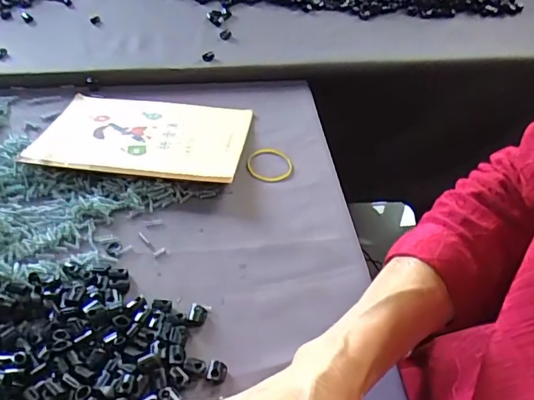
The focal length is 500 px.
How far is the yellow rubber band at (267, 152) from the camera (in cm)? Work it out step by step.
Edges: (246, 165), (293, 165)
Real span ≈ 4.8 cm
Apparent span = 293 - 246 = 47 px
Depth = focal length · real span / apparent span = 500 · 4.8 / 47 = 51.1 cm
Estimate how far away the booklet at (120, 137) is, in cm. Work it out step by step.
Edges: (43, 131), (242, 150)
Real span ≈ 21.1 cm
Apparent span = √((242 - 43)² + (150 - 131)²) = 200 px
Depth = focal length · real span / apparent span = 500 · 21.1 / 200 = 52.8 cm
